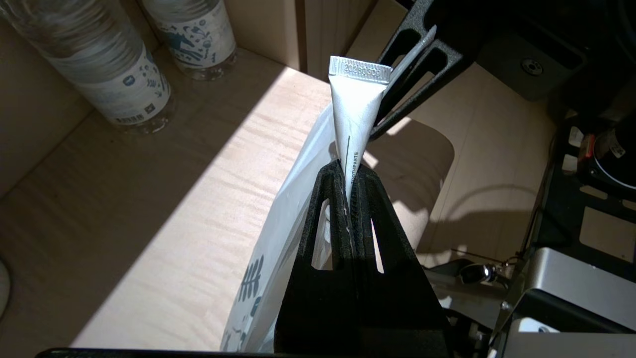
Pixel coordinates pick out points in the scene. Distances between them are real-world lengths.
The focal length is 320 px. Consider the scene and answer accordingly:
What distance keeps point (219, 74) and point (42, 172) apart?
19.7 cm

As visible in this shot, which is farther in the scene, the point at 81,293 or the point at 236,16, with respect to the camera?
the point at 236,16

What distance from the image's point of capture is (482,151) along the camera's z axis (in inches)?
46.29

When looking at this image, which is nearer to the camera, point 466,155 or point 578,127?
point 578,127

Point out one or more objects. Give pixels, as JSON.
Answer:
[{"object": "toothpaste tube", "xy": [356, 106]}, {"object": "water bottles", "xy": [124, 94]}]

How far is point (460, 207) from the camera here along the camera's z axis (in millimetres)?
1082

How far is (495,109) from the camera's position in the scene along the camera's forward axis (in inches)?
49.32

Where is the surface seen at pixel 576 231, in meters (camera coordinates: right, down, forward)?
(0.306, 0.055, 0.380)

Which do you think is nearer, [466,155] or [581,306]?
[581,306]

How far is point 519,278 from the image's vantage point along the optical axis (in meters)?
0.381

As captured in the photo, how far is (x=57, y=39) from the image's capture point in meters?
0.216

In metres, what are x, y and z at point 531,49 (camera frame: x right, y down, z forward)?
(0.092, -0.058, 0.138)

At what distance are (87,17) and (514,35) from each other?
263 millimetres

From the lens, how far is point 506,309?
0.383 metres

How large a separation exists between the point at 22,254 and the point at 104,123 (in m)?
0.141

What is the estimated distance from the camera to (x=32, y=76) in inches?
10.91

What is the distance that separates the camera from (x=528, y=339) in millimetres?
313

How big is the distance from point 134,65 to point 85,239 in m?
0.157
